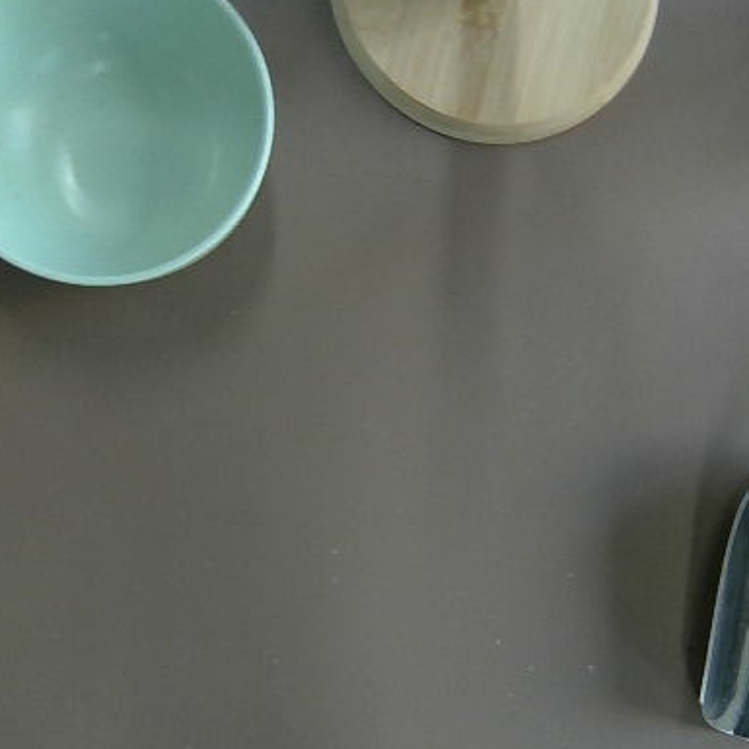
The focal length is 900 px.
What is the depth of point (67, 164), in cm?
38.9
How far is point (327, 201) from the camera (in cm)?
40.6
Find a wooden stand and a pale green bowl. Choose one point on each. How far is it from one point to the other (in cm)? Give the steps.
Wooden stand: pixel (493, 45), depth: about 40.4 cm
Pale green bowl: pixel (100, 113), depth: about 39.1 cm
Difference in the image plane: about 17.5 cm
Depth difference = 40.4 - 39.1 = 1.3 cm
Total distance = sqrt(difference in the image plane^2 + depth difference^2) = sqrt(17.5^2 + 1.3^2) = 17.5 cm
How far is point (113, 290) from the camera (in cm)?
39.9
